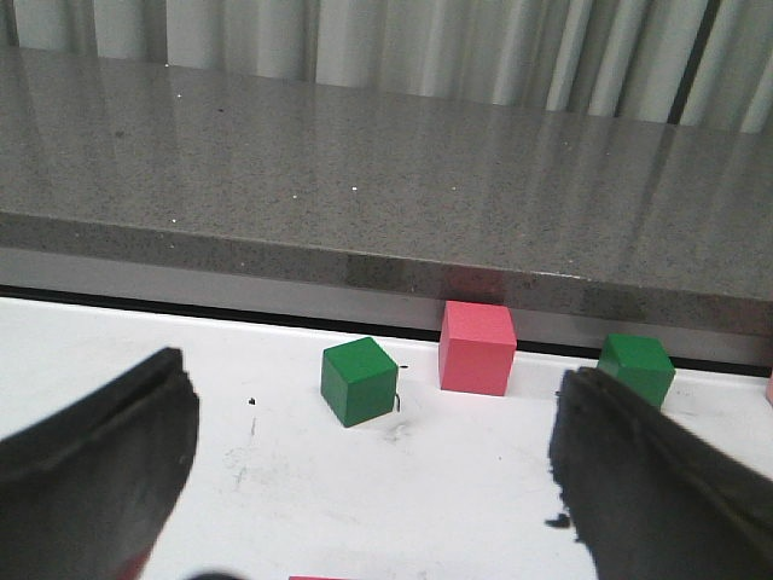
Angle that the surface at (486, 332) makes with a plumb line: 89°
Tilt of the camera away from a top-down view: 57°
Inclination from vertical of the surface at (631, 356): 87°
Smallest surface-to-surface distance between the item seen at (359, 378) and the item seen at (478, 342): 5 cm
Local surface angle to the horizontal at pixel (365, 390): 89°
